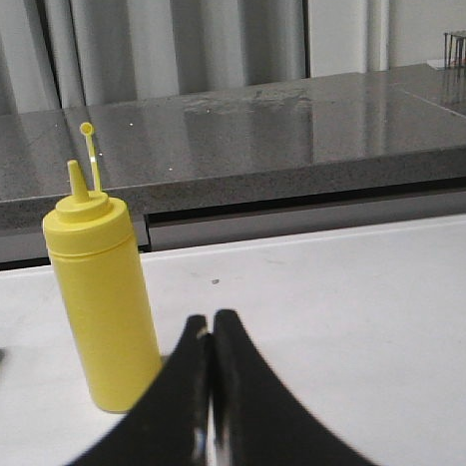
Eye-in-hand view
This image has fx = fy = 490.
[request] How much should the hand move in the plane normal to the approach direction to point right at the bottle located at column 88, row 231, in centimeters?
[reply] left: 8.6 cm, then down: 5.4 cm
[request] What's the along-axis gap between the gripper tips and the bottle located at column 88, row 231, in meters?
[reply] 0.205 m
